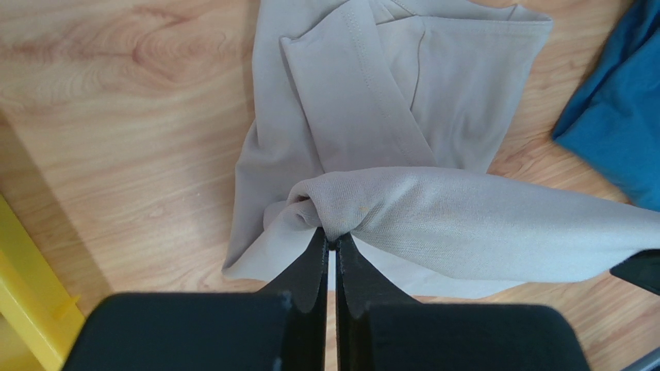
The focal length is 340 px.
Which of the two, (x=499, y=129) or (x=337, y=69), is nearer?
(x=337, y=69)

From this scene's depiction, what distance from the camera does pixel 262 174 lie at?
0.838 feet

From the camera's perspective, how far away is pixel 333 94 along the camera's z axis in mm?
265

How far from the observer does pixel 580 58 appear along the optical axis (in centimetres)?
33.7

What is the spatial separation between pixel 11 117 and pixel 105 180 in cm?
6.4

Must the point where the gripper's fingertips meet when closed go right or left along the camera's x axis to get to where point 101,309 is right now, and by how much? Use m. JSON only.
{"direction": "left", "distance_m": 0.022}

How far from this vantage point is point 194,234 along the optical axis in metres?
0.263

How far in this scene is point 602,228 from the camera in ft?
0.541

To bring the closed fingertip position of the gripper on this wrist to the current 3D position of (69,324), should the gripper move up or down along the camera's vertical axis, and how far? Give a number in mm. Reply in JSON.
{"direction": "down", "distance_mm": 73}

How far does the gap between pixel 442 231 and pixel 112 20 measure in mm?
244

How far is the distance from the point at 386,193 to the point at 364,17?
0.179m

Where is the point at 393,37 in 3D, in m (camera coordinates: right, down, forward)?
(0.048, -0.123, 0.270)

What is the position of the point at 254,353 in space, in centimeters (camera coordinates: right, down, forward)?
(-0.7, 1.5, 3.0)

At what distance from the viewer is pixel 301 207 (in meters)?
0.135

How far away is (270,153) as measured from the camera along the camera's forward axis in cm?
25.5

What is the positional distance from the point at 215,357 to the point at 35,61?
0.897 feet

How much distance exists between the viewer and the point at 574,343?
3.1 cm

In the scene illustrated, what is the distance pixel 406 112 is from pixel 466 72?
71 mm

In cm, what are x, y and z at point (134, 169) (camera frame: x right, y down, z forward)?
(-14.5, -1.4, 24.1)

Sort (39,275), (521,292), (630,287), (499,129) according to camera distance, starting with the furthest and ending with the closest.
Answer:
1. (630,287)
2. (521,292)
3. (499,129)
4. (39,275)

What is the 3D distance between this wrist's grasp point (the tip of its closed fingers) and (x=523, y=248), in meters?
0.094

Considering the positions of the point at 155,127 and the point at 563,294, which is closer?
the point at 155,127

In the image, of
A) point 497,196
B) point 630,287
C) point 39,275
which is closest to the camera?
point 497,196

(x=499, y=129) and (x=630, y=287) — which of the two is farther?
(x=630, y=287)

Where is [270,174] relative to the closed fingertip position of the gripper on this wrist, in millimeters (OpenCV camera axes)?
(-48, -30, 107)

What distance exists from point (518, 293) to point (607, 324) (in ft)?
0.581

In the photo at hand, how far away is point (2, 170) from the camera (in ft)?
0.718
